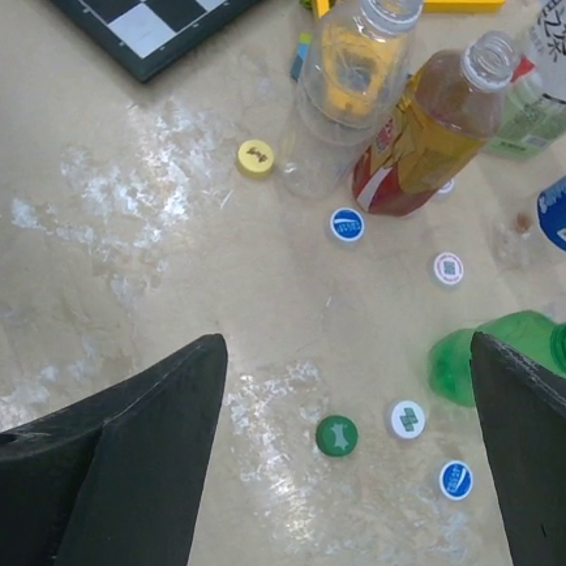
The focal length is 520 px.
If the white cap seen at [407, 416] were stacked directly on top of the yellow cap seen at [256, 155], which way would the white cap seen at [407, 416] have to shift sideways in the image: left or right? Left
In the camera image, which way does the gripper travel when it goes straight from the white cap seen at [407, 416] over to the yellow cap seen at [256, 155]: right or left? Left
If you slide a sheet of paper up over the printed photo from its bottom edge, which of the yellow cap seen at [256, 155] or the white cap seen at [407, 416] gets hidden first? The white cap
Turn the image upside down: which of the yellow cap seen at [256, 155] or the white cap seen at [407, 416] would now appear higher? The white cap
